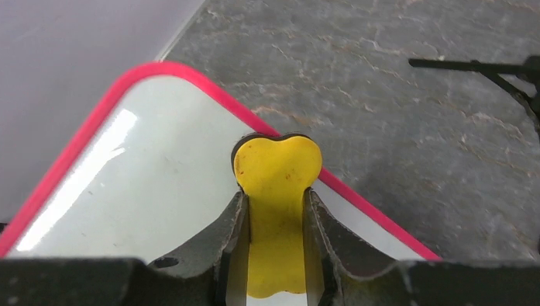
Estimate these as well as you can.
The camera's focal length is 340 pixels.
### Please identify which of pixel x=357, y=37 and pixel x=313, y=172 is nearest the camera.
pixel x=313, y=172

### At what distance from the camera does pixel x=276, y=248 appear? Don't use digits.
fourteen centimetres

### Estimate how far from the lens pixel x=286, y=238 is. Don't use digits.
fourteen centimetres

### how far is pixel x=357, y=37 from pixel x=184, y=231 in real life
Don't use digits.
twenty-eight centimetres

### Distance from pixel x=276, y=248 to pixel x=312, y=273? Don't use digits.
five centimetres

